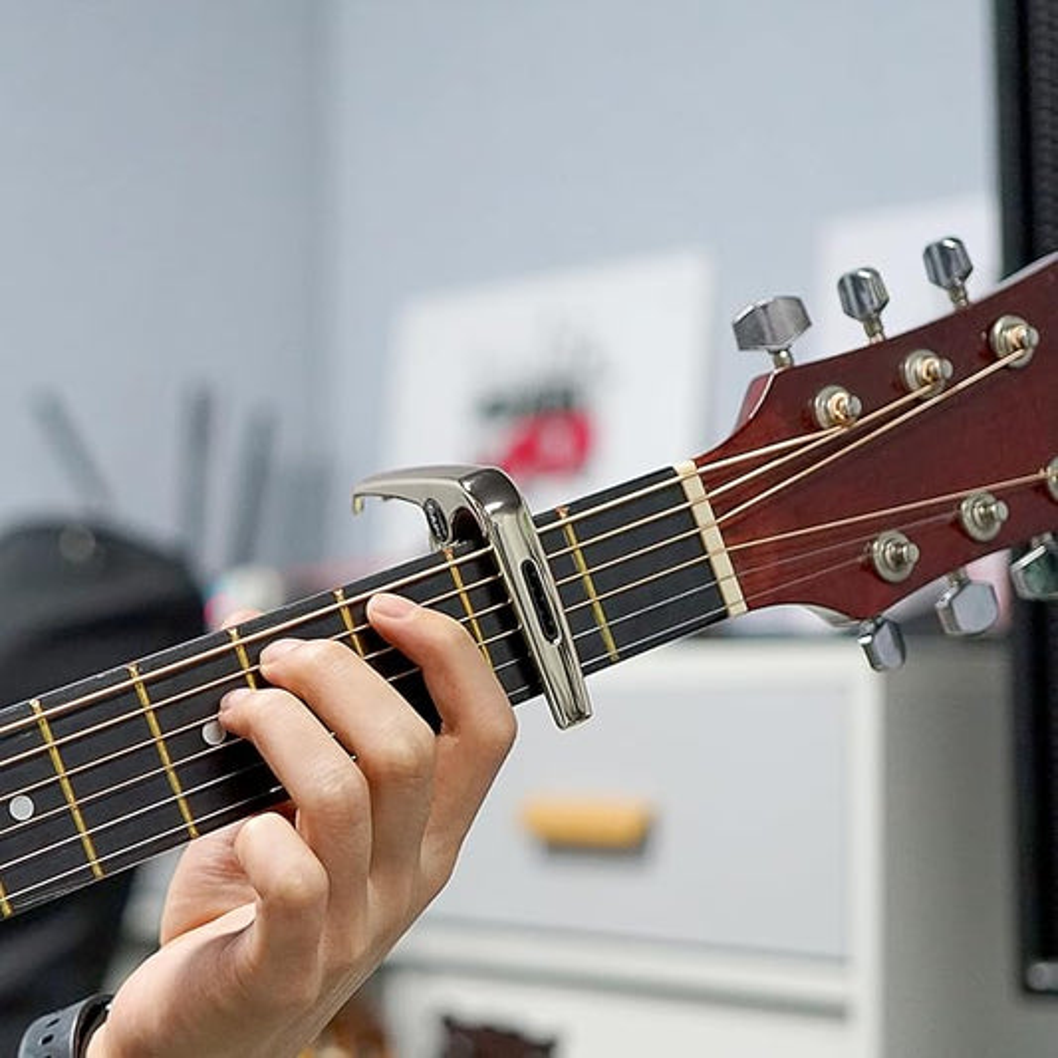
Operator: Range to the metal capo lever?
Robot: 78.5 cm
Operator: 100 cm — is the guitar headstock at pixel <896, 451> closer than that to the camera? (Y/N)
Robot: Y
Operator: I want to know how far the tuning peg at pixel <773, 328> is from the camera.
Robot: 80.9 cm
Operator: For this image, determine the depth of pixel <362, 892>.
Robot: 78.1 cm
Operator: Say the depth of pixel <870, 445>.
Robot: 82.0 cm
